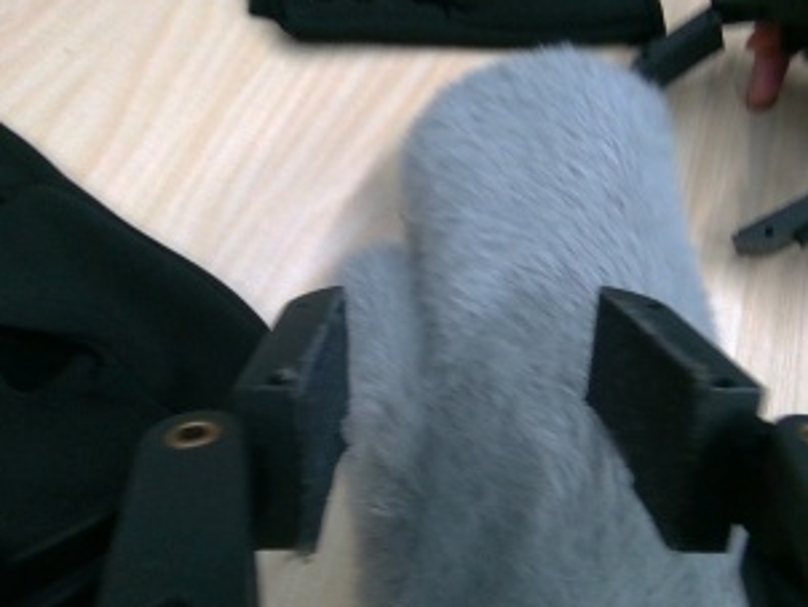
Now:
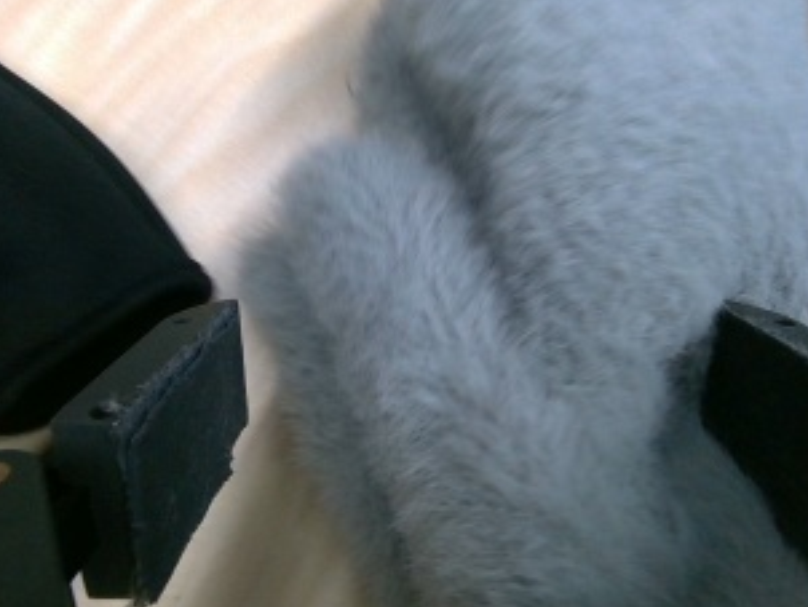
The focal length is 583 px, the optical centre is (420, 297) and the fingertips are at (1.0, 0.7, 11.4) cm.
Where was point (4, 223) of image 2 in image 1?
[180, 353]
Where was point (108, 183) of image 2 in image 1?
[236, 313]
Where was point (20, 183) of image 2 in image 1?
[186, 323]
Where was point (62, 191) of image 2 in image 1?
[212, 324]
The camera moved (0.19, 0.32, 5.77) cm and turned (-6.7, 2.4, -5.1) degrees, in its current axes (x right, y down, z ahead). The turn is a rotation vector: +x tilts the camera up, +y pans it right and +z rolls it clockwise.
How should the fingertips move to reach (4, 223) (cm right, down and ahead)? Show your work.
In image 1: (180, 353)
Lens distortion: small
With the camera's turn undone = (180, 353) rotated by (6.7, -2.4, 5.1) degrees = (150, 262)
Shift in x = 150 - 4 = 146 px
Pixels from centre = 150 - 420 = -270 px
Depth = (focal length * move right - pixels from centre * move ahead) / shift = (583 * 0.19 - (-270) * 5.77) / 146 = (110.77 - (-1557.9)) / 146 = 1668.67 / 146 = 11.4 cm
Right of the camera = (x - centre x) * depth / focal length = (4 - 420) * 11.4 / 583 = -8.1 cm
Down from the camera = (y - centre y) * depth / focal length = (223 - 297) * 11.4 / 583 = -1.4 cm
From the fingertips = (right, down, depth) - fingertips = (-8.1, -1.4, 11.4) - (1.0, 0.7, 11.4) = (-9.1, -2.1, 0.0) cm
Between the fingers? no
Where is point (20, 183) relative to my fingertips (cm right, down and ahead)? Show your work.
In image 1: (186, 323)
Lens distortion: small
With the camera's turn undone = (186, 323) rotated by (6.7, -2.4, 5.1) degrees = (158, 232)
Shift in x = 158 - 20 = 138 px
Pixels from centre = 158 - 420 = -262 px
Depth = (focal length * move right - pixels from centre * move ahead) / shift = (583 * 0.19 - (-262) * 5.77) / 138 = (110.77 - (-1511.74)) / 138 = 1622.51 / 138 = 11.8 cm
Right of the camera = (x - centre x) * depth / focal length = (20 - 420) * 11.8 / 583 = -8.1 cm
Down from the camera = (y - centre y) * depth / focal length = (183 - 297) * 11.8 / 583 = -2.3 cm
From the fingertips = (right, down, depth) - fingertips = (-8.1, -2.3, 11.8) - (1.0, 0.7, 11.4) = (-9.1, -3.0, 0.4) cm
Between the fingers? no
